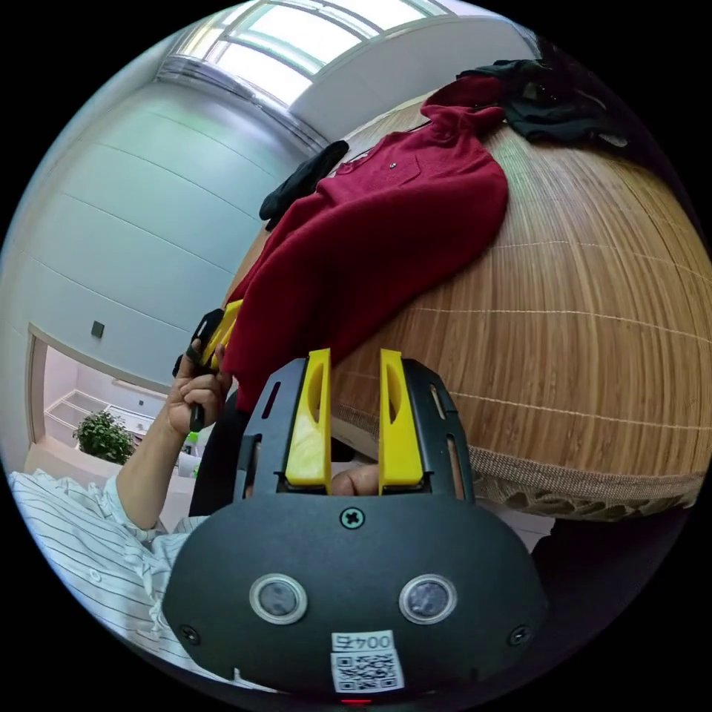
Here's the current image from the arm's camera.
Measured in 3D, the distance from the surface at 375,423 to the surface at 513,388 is five inches.
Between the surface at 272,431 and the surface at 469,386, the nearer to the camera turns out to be the surface at 272,431.
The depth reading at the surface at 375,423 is eight inches.
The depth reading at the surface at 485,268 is seven inches.
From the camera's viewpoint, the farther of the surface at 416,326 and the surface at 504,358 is the surface at 416,326.
